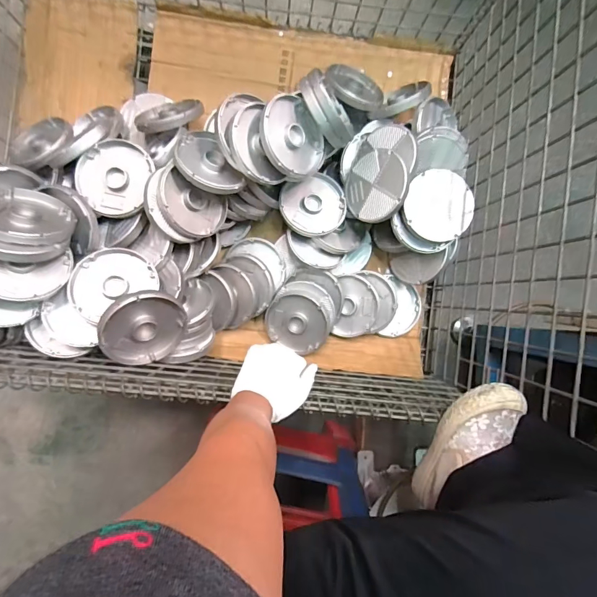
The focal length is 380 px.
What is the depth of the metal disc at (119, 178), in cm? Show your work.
Edge pixels: (74, 171), (155, 171)
Physical size ≈ 14.8 cm
Apparent size = 155 − 74 = 81 px
Distance = focal length × physical size / apparent size = 380 × 14.8 / 81 = 69.4 cm
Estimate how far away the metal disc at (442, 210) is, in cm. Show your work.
Edge pixels: (438, 169), (438, 243)
Physical size ≈ 14.4 cm
Apparent size = 243 − 169 = 74 px
Distance = focal length × physical size / apparent size = 380 × 14.4 / 74 = 73.9 cm
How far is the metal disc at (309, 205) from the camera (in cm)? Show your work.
Edge pixels: (279, 205), (346, 205)
Physical size ≈ 14.1 cm
Apparent size = 346 − 279 = 67 px
Distance = focal length × physical size / apparent size = 380 × 14.1 / 67 = 80.0 cm
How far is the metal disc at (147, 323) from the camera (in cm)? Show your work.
Edge pixels: (97, 328), (185, 328)
Physical size ≈ 15.0 cm
Apparent size = 185 − 97 = 88 px
Distance = focal length × physical size / apparent size = 380 × 15.0 / 88 = 64.8 cm
